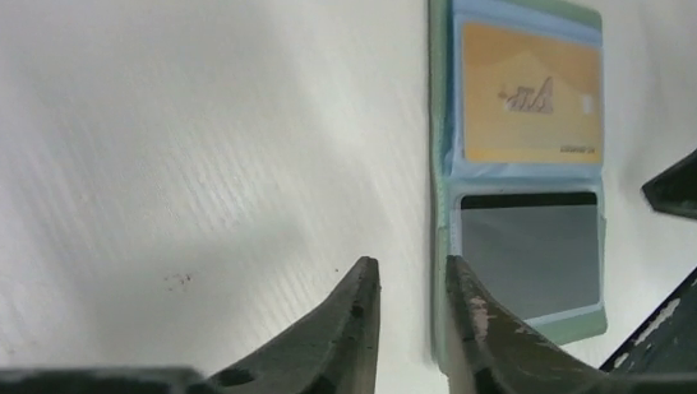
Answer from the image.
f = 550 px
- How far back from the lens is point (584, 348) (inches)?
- Roughly 3.2 inches.
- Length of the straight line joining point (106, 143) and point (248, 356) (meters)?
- Best guess: 0.098 meters.
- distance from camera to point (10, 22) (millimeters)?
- The depth is 149 millimeters.
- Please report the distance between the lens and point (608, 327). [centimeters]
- The camera is 27.0 centimeters from point (608, 327).
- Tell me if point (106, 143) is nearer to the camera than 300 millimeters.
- Yes
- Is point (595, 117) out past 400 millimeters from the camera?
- No
